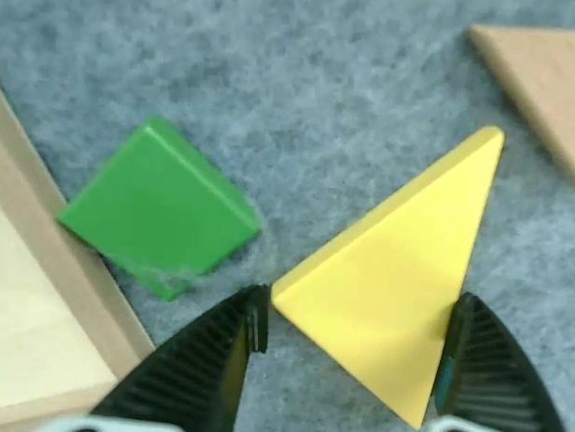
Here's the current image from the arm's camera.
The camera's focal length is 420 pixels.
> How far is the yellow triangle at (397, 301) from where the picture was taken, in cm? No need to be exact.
11
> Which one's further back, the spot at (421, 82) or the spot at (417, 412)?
spot at (417, 412)
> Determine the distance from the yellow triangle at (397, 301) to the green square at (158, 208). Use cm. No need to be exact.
6
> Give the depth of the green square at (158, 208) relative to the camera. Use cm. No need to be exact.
10
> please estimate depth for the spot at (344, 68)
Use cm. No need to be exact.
9
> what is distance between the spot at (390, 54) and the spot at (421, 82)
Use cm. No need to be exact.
1
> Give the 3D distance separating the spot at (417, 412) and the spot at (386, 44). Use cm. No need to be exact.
10
